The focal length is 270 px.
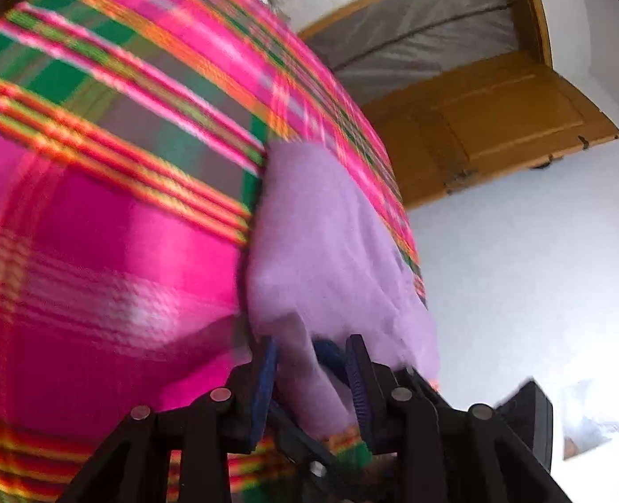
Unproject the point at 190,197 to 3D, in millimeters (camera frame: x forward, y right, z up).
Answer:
(150, -71, 33)

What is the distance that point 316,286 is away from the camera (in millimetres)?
185

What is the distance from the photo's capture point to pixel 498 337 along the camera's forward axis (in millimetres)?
1026

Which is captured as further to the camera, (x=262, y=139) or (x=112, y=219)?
(x=262, y=139)

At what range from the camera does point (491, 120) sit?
110.4 cm

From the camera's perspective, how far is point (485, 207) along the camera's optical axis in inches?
49.81

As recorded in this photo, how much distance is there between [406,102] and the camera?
158.1cm

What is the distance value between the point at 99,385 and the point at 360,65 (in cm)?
202.5

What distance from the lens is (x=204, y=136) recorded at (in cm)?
17.3

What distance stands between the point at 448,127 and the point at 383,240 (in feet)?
4.59

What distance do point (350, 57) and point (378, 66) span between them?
0.21 metres

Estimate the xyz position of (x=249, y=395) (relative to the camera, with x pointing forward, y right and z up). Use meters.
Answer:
(0.082, -0.021, -0.049)

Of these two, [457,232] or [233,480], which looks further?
[457,232]

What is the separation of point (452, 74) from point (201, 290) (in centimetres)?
212.1

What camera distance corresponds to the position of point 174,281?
0.412 feet

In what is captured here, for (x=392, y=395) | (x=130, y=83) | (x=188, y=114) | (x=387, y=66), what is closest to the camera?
(x=392, y=395)

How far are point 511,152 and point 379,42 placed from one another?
108.9 cm

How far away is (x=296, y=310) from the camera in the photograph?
166mm

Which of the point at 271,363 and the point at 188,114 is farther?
the point at 188,114

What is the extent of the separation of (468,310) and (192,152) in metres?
1.37

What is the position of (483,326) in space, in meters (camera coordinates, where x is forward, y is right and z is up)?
(1.092, 0.850, -0.353)

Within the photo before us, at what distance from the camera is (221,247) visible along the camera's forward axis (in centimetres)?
15.9

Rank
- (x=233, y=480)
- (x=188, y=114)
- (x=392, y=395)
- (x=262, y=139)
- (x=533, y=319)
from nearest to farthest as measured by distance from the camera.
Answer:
(x=392, y=395) → (x=233, y=480) → (x=188, y=114) → (x=262, y=139) → (x=533, y=319)
